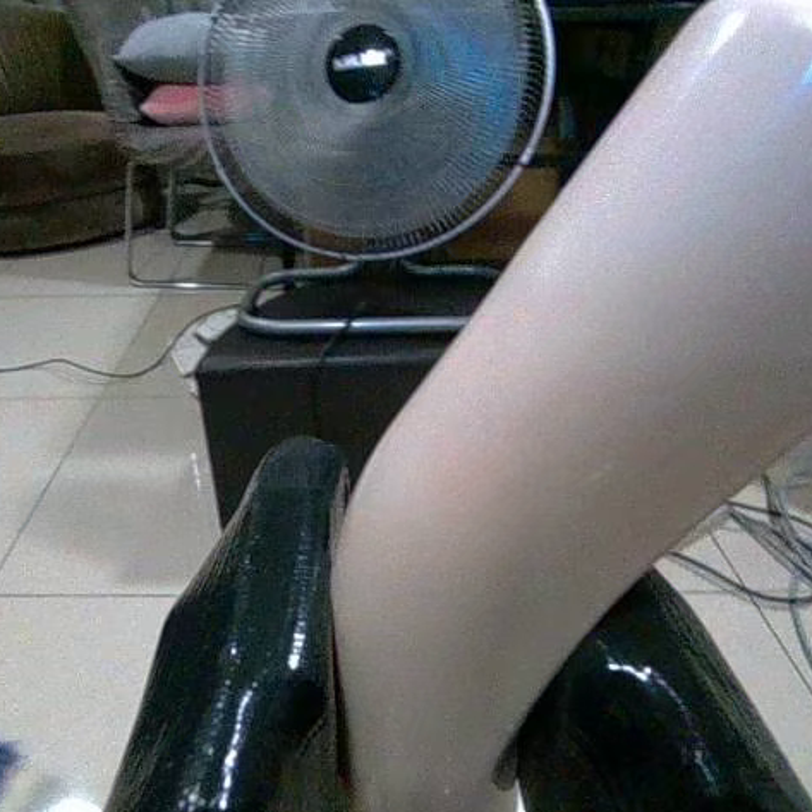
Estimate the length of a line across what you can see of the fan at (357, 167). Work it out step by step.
Actual span ~ 37.2 cm
Edges: (217, 167), (524, 167)
Apparent span = 524 - 217 = 307 px
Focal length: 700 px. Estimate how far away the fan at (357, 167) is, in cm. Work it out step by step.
Depth = focal length * actual span / apparent span = 700 * 37.2 / 307 = 84.8 cm
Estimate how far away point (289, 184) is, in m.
0.85
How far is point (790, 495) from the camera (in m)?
1.03
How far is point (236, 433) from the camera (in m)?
0.90
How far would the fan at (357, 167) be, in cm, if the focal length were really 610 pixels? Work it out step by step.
Depth = focal length * actual span / apparent span = 610 * 37.2 / 307 = 73.9 cm
